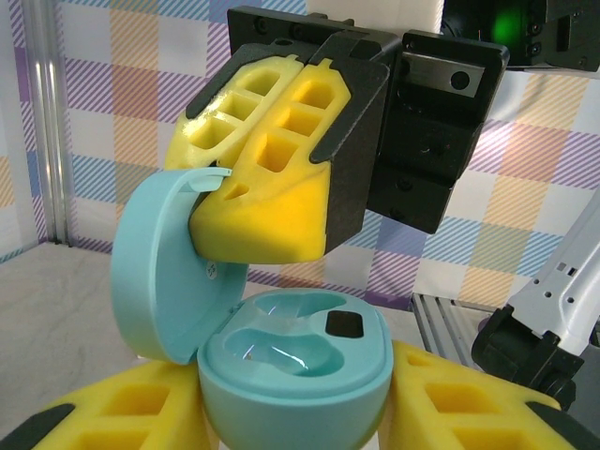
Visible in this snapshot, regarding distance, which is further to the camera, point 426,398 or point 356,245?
point 356,245

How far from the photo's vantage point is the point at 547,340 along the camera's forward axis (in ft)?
1.103

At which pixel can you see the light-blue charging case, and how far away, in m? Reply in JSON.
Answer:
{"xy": [296, 367], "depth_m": 0.071}

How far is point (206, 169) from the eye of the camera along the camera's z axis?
0.265 ft

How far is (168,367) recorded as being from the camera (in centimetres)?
7.1

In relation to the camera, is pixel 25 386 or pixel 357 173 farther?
pixel 25 386

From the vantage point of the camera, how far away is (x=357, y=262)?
716 millimetres

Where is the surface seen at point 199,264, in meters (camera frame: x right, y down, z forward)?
(-0.023, 0.009, 0.087)

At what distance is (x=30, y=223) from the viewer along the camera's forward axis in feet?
2.318

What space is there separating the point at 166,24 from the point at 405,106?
632mm

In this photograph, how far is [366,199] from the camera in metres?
0.121

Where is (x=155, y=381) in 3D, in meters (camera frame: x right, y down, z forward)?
(-0.025, 0.028, 0.067)

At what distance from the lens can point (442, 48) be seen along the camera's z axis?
0.120 m

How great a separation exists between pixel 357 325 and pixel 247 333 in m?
0.024

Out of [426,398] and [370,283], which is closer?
[426,398]

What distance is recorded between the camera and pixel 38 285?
1.877 ft

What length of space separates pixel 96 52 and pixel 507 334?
76.4 cm

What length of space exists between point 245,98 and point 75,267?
25.78 inches
